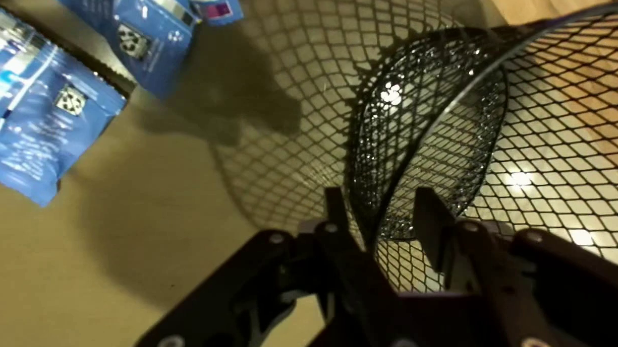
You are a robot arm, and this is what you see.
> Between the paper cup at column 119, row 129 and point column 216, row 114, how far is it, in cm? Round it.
paper cup not visible
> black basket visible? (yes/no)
yes
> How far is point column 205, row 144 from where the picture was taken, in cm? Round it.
21 centimetres
